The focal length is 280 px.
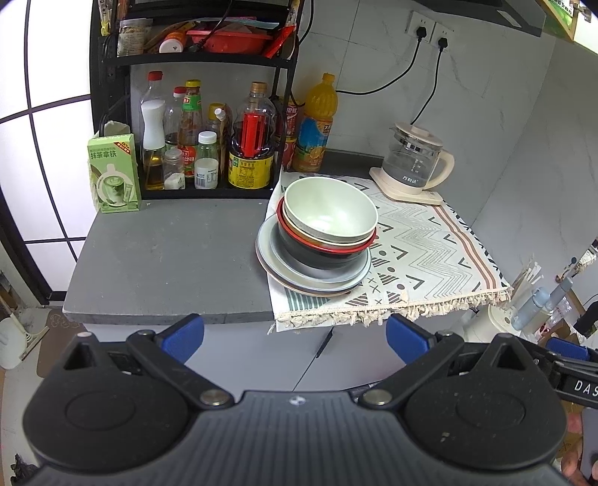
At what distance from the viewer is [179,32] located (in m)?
0.38

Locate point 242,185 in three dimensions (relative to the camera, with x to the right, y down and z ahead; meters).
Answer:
(-0.116, -0.137, 0.586)

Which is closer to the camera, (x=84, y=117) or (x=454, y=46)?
(x=84, y=117)

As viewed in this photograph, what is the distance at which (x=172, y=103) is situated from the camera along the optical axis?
528 mm

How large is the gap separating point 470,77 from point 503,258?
2.769 feet

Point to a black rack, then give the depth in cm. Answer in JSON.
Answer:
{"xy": [205, 194], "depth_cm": 57.7}

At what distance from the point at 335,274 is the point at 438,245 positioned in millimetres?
357

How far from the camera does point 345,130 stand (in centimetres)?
76.1

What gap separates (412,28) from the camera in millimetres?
541

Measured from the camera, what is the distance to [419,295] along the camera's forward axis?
1.618ft

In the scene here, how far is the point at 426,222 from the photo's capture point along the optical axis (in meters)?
0.68

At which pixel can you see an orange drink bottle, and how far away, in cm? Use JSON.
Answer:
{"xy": [316, 123], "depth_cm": 63.8}

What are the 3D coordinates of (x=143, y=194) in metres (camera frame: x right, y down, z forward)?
(-0.333, -0.118, 0.537)

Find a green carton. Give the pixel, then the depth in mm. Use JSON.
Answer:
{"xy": [113, 173], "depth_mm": 436}

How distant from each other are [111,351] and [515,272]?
1424 millimetres

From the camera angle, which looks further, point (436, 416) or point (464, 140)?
point (464, 140)

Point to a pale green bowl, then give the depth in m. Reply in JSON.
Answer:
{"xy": [329, 208], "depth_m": 0.484}

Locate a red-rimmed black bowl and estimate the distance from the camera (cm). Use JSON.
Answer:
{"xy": [321, 256], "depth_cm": 40.1}

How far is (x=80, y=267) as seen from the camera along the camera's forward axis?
386 millimetres

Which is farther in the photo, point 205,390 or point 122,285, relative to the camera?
point 122,285

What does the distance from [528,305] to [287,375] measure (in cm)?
89.4

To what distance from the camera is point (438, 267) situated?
0.56 m

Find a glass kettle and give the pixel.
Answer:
[415,160]
